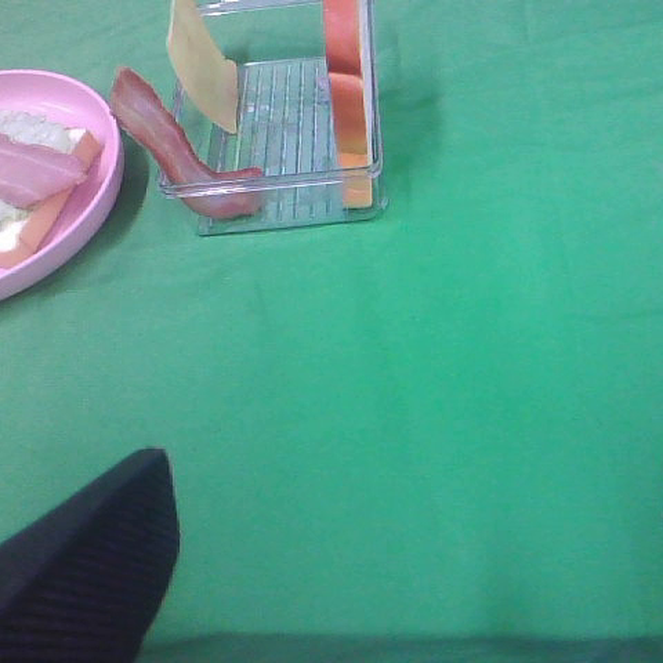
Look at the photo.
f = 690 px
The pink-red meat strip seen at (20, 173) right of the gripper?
Nope.
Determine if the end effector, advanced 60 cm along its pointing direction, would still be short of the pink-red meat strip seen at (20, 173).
Nope.
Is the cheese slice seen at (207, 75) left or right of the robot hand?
Left.
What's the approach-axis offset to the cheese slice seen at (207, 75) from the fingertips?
0.417 m.
